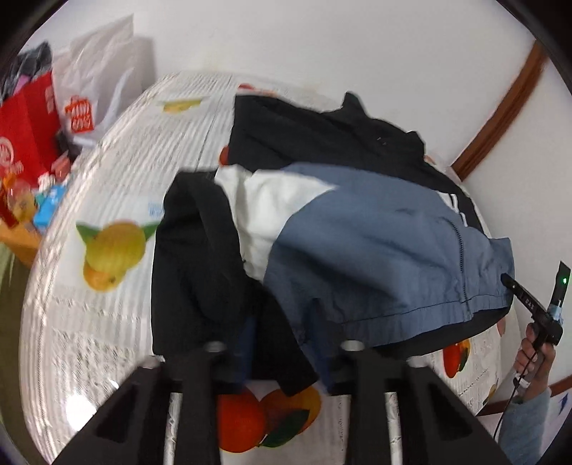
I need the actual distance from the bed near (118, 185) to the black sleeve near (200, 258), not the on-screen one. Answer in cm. Around 12.0 centimetres, point to point.
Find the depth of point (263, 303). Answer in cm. Its depth is about 12.4 centimetres.
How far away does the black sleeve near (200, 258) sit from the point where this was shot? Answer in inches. 5.6 inches from the camera.
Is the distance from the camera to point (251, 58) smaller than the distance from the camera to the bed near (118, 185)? no
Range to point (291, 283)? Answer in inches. I'd say 5.5 inches.
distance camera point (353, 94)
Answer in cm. It's roughly 30.8 centimetres from the lens.
